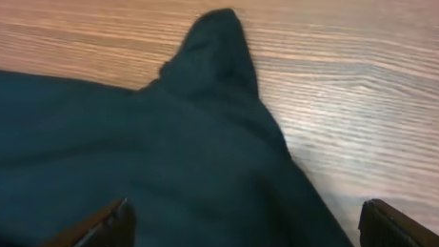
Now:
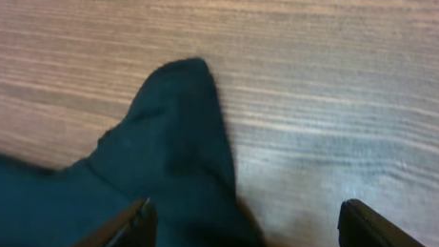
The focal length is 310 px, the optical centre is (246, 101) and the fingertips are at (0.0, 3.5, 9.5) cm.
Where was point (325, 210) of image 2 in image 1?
[319, 109]
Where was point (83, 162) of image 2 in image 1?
[155, 81]
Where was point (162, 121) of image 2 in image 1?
[210, 49]
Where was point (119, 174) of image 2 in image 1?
[178, 88]
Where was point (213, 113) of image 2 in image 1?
[242, 47]
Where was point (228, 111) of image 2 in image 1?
[251, 46]
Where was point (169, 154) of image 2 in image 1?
[215, 71]
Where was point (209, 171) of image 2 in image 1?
[241, 85]
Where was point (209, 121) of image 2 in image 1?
[240, 52]
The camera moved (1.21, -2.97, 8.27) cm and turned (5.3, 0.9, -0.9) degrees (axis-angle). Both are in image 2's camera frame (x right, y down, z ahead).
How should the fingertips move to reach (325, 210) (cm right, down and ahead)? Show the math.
Match in image 1: (319, 109)
Lens distortion: small
Without the rotation = (319, 109) rotated by (-5.3, -0.9, 0.9) degrees = (314, 139)
Shift in y = 139 − 210 = -71 px
Pixels from centre = 139 − 101 = 38 px
Depth = (focal length × move down − pixels from centre × move ahead) ÷ shift = (310 × (-2.97) − 38 × 8.27) ÷ (-71) = (-920.7 − 314.26) ÷ (-71) = -1234.96 ÷ (-71) = 17.4 cm
Right of the camera = (x − centre x) × depth ÷ focal length = (325 − 246) × 17.4 ÷ 310 = 4.4 cm
Down from the camera = (y − centre y) × depth ÷ focal length = (210 − 101) × 17.4 ÷ 310 = 6.1 cm
Offset = (right, down, depth) − fingertips = (4.4, 6.1, 17.4) − (0.0, 3.5, 9.5) = (4.4, 2.6, 7.9) cm
Would the fingertips close on that exact spot? no
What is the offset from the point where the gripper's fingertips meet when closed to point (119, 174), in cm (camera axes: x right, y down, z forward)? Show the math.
Match in image 1: (178, 88)
Lens distortion: small
Without the rotation = (178, 88) rotated by (-5.3, -0.9, 0.9) degrees = (173, 116)
Shift in y = 116 − 174 = -58 px
Pixels from centre = 116 − 101 = 15 px
Depth = (focal length × move down − pixels from centre × move ahead) ÷ shift = (310 × (-2.97) − 15 × 8.27) ÷ (-58) = (-920.7 − 124.05) ÷ (-58) = -1044.75 ÷ (-58) = 18.0 cm
Right of the camera = (x − centre x) × depth ÷ focal length = (119 − 246) × 18.0 ÷ 310 = -7.4 cm
Down from the camera = (y − centre y) × depth ÷ focal length = (174 − 101) × 18.0 ÷ 310 = 4.2 cm
Offset = (right, down, depth) − fingertips = (-7.4, 4.2, 18.0) − (0.0, 3.5, 9.5) = (-7.4, 0.7, 8.5) cm
Would the fingertips close on that exact spot? no
